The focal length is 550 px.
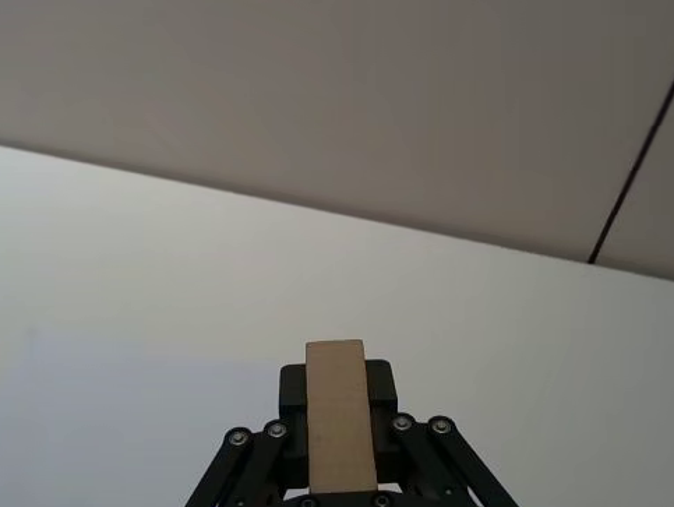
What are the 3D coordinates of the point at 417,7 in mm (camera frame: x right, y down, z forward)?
(57, -173, 380)

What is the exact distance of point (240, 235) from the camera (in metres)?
0.435

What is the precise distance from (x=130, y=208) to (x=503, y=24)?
1.029ft

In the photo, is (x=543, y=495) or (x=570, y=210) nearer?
(x=543, y=495)

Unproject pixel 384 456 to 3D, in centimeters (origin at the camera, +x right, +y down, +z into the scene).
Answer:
(1.3, 5.8, 15.9)

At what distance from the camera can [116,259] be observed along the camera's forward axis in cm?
40.5

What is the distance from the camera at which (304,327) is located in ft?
1.274

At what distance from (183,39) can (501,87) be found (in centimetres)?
24.9

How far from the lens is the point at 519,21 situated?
37.2cm

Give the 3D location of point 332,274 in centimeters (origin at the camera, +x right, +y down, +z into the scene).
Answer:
(-0.3, 1.6, 41.9)

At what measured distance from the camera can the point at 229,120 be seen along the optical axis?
0.459 meters

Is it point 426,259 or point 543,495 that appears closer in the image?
point 543,495

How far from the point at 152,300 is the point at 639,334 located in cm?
35.6

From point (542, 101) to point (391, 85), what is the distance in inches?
4.35

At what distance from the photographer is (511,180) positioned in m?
0.438

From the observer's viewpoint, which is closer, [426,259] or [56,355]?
[56,355]

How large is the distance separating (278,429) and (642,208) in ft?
1.246

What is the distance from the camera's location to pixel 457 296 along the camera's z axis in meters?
0.417

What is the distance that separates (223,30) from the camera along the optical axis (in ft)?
1.365

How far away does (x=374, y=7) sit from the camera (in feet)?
1.264

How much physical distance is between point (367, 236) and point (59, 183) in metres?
0.262
